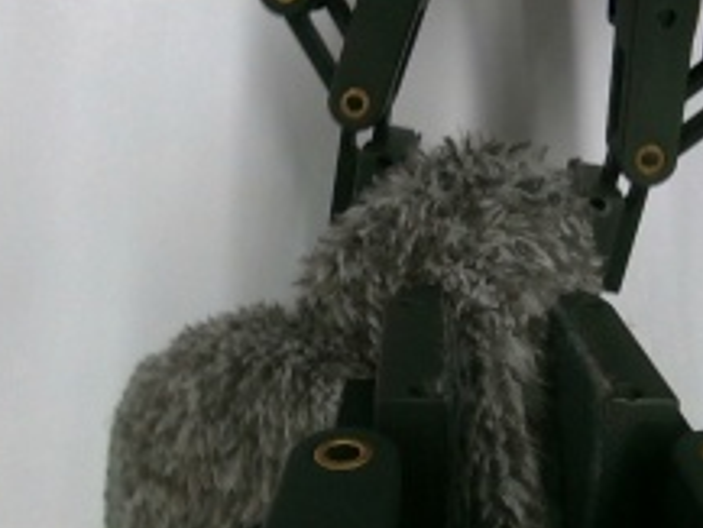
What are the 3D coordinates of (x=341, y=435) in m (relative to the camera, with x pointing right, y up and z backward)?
(-0.001, -0.017, -0.069)

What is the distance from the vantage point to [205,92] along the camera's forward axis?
0.207 metres

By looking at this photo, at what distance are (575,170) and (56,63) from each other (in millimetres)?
154

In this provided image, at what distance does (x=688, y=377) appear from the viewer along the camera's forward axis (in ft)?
0.567

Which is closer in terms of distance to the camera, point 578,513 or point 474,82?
point 578,513

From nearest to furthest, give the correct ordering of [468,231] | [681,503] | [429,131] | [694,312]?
[681,503], [468,231], [694,312], [429,131]

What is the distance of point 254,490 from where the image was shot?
0.300ft

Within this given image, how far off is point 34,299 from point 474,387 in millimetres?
152

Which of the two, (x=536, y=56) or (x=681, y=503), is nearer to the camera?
(x=681, y=503)

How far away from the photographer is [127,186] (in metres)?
0.203

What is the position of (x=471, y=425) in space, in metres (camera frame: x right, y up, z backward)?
(0.014, -0.019, -0.080)

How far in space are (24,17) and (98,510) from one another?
0.142 m

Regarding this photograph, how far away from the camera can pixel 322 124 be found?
20.1 cm

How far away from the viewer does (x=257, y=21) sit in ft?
0.691

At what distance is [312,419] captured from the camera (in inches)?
3.66

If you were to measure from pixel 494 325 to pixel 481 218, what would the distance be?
15mm

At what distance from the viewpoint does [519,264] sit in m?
0.090

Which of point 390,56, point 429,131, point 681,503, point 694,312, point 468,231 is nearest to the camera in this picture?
point 681,503

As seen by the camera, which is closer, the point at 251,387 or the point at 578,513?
the point at 578,513

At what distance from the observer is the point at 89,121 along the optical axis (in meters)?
0.209

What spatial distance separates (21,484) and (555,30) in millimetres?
189

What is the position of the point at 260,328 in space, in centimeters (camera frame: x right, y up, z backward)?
(-1.3, -0.9, -10.2)

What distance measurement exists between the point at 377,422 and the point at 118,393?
0.441 ft
